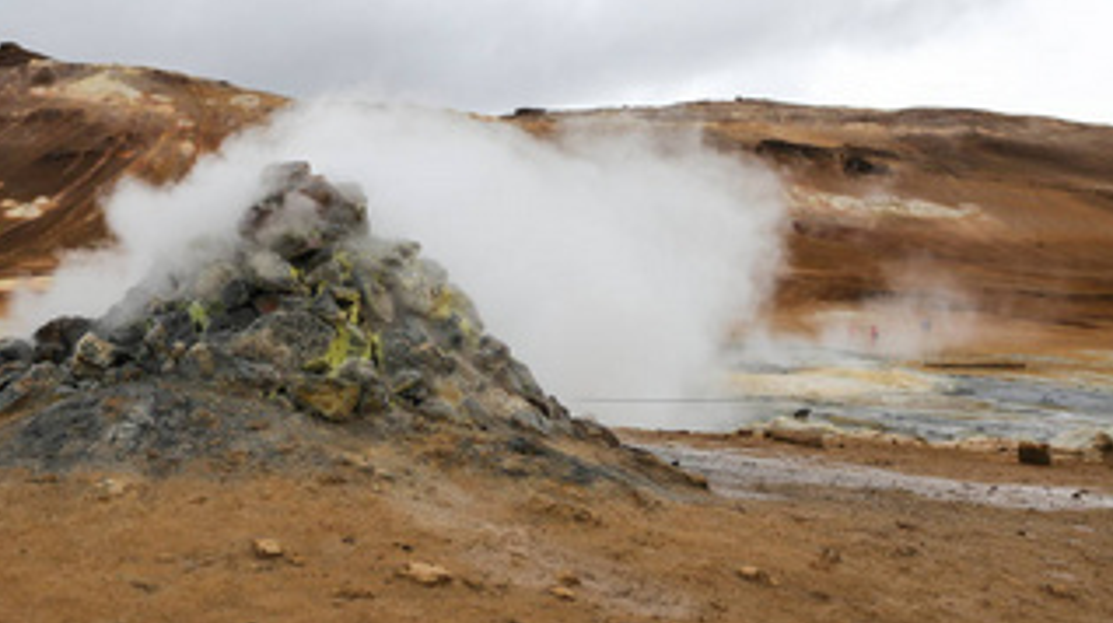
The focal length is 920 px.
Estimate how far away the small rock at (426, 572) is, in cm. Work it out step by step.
Endpoints: (400, 568), (453, 581)
Real span ≈ 29.7 cm
Span in the image = √((453 - 400)² + (581 - 568)²) = 55 px
Depth = focal length × real span / span in the image = 920 × 29.7 / 55 = 496.8 cm
